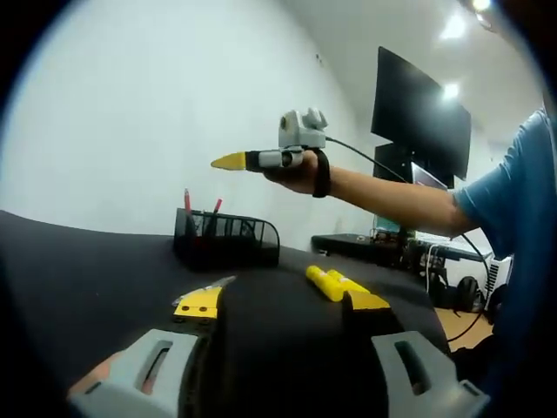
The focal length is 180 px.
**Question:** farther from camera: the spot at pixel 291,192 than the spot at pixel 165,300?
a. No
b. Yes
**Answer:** b

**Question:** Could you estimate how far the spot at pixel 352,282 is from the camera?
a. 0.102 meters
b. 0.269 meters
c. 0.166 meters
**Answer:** b

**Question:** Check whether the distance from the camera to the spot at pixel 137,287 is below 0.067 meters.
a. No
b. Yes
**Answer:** a

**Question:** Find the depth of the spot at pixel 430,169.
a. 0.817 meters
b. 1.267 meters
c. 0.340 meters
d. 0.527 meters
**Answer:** d

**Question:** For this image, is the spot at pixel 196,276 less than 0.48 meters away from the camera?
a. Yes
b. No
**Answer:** a

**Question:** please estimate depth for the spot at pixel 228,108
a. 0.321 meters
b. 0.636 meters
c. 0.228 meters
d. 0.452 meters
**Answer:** b

